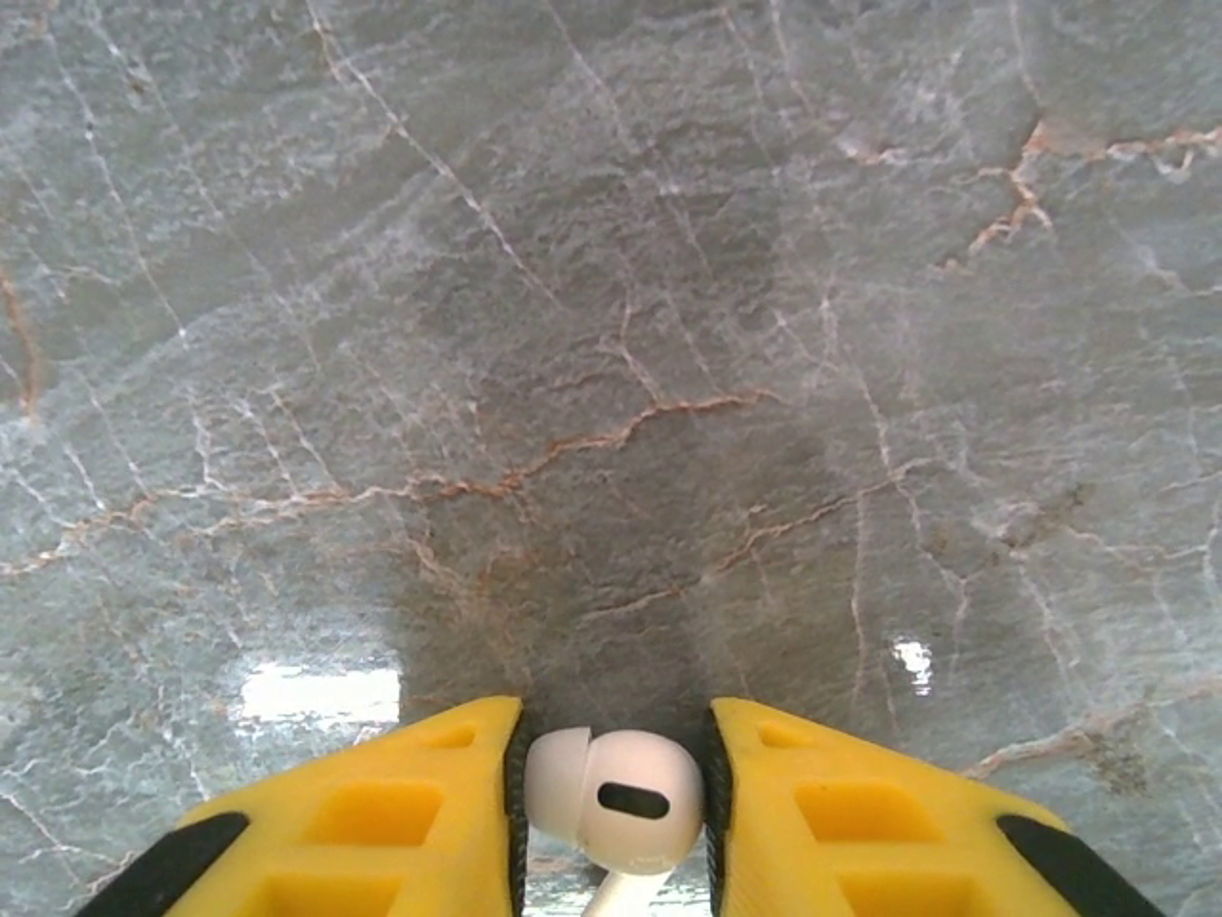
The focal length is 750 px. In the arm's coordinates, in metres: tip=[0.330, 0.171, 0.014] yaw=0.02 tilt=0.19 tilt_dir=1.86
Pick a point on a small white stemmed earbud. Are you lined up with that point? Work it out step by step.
Small white stemmed earbud: pixel (617, 793)
Going straight down, the gripper lands at: (621, 733)
Offset right in the image ≈ 0.000 m
Offset up in the image ≈ -0.002 m
Image right, in the arm's axes = (cos(yaw), sin(yaw)) = (cos(0.02), sin(0.02)) = (1.000, 0.020)
Image up, in the arm's axes = (-sin(yaw), cos(yaw)) = (-0.020, 1.000)
Move = offset right × image right + offset up × image up = 0.000 × (1.000, 0.020) + (-0.002) × (-0.020, 1.000) = (0.000, -0.002) m
Target = tip + move = (0.330, 0.171) + (0.000, -0.002) = (0.330, 0.169) m
Length of the move = √(0.000² + (-0.002)²) = 0.002 m
Lined up (within 0.02 m)? 0.002 < 0.02, so yes
